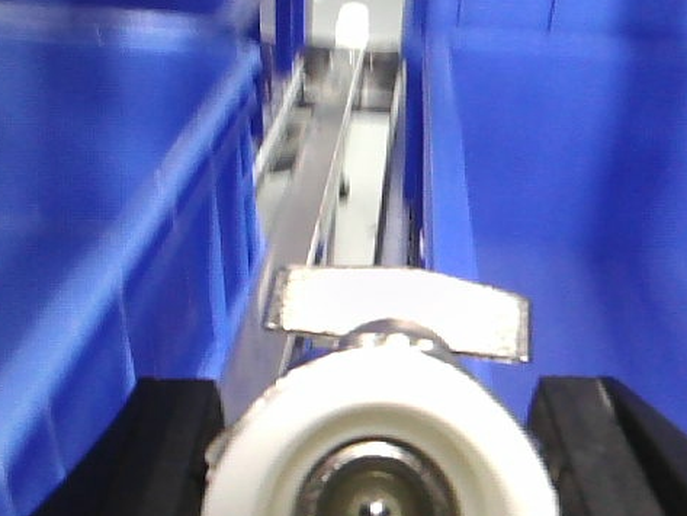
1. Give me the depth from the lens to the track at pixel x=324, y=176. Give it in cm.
66.4 cm.
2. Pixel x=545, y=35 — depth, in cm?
49.2 cm.
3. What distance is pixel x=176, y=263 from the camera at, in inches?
14.8 in.
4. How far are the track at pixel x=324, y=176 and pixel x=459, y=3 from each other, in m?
0.222 m.
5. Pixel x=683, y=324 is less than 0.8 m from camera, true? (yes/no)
Yes.
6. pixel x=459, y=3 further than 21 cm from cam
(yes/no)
Yes.
